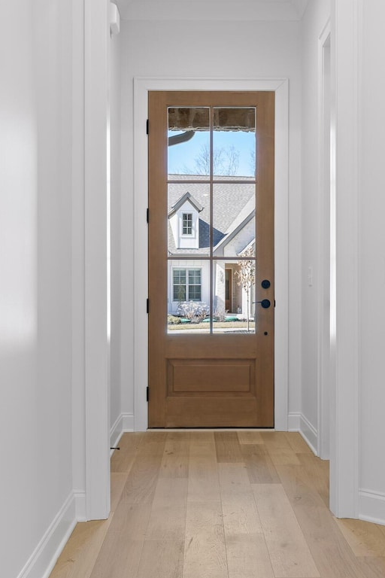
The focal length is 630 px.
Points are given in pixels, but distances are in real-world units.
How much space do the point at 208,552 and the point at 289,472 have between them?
3.51 feet

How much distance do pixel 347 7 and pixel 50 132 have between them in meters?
1.35

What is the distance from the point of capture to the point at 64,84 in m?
2.48

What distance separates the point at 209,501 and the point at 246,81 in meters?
2.73

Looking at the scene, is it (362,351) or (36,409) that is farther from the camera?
(362,351)

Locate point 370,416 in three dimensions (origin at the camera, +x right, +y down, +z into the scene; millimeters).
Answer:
(745, 534, 2610)

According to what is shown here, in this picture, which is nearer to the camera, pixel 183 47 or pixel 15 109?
pixel 15 109

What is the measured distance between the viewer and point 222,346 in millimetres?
4246

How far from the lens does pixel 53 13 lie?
7.47 feet

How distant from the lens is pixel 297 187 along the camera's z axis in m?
4.21

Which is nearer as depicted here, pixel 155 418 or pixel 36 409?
pixel 36 409

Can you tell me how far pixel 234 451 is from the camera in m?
3.67

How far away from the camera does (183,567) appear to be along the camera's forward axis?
216 centimetres

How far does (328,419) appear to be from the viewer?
137 inches

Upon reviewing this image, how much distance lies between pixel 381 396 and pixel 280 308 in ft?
5.50

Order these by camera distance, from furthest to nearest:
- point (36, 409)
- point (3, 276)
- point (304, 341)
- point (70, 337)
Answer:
point (304, 341)
point (70, 337)
point (36, 409)
point (3, 276)

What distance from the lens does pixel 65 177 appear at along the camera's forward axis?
8.19 ft

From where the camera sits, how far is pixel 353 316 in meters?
2.62

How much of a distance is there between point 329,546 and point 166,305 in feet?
7.26

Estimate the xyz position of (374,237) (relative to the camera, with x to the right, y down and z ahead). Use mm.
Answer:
(755, -214, 2590)

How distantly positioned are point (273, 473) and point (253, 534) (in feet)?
2.66

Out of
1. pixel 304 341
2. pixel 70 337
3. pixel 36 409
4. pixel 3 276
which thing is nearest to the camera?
pixel 3 276

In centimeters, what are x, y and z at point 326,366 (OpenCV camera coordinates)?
(75, 43, 350)
